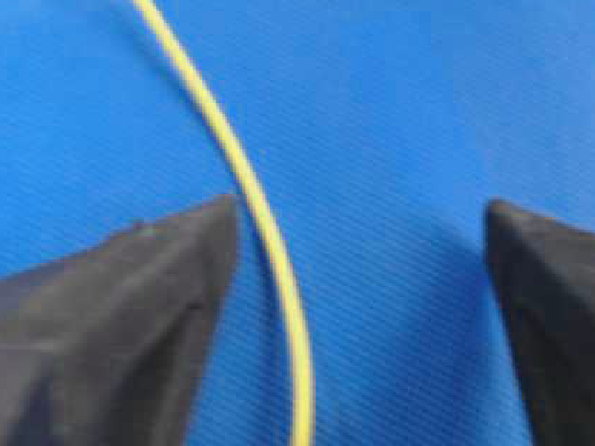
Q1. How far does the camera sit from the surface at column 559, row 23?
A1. 18.2 cm

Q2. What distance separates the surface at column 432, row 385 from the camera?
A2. 15.5 cm

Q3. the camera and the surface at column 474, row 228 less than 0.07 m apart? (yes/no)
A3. no

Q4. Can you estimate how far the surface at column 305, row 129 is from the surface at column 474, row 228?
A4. 3.6 cm

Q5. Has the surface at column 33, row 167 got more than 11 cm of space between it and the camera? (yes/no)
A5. yes

